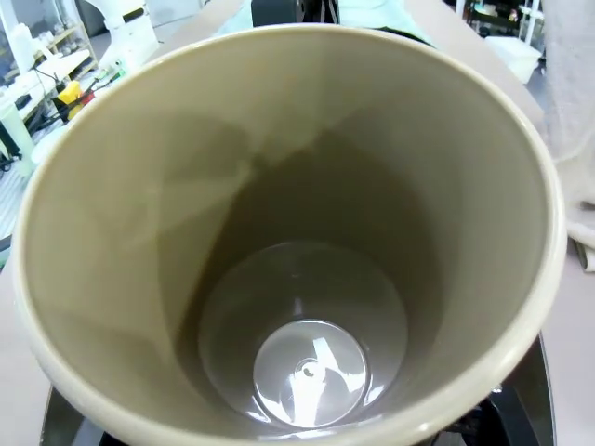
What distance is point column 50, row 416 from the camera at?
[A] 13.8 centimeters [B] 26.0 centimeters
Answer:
A
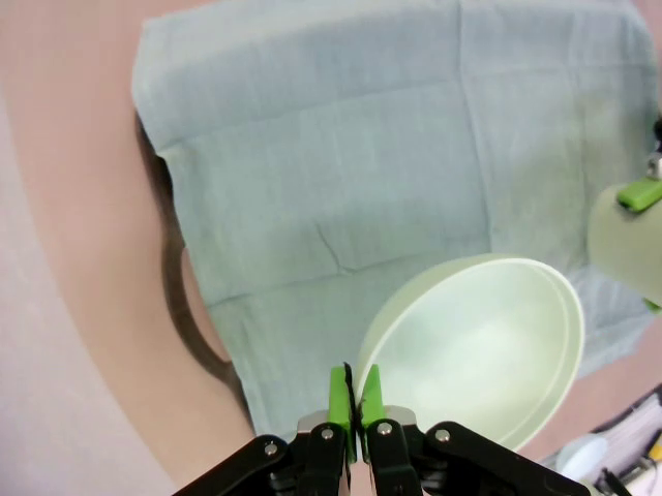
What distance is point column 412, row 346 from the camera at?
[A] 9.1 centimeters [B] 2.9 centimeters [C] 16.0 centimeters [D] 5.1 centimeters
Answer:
C
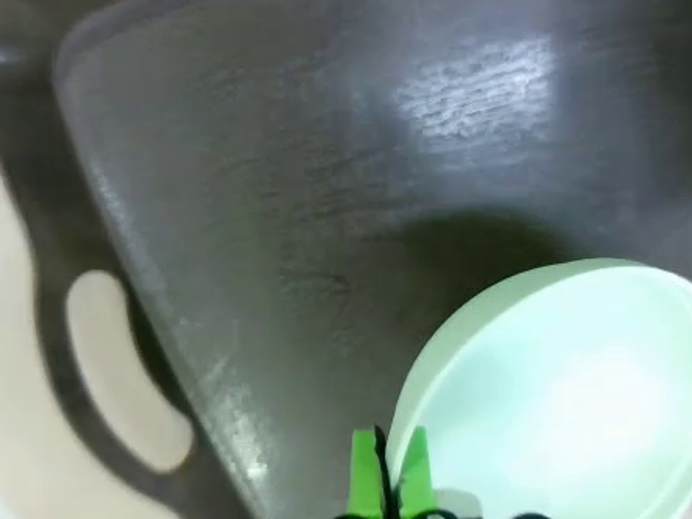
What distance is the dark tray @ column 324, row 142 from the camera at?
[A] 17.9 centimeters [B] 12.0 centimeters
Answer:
A
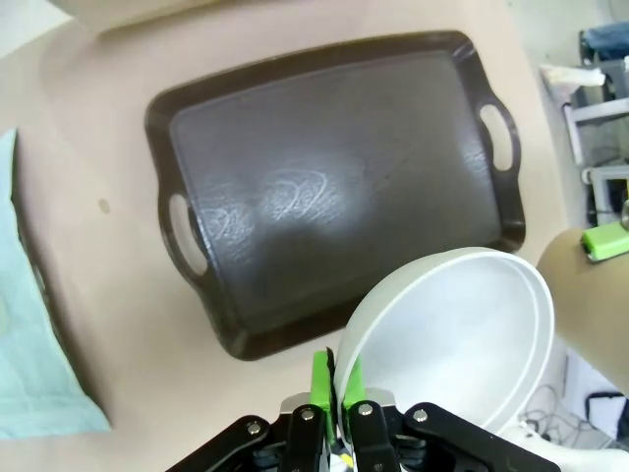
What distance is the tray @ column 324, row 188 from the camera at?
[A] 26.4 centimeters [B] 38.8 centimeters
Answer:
B
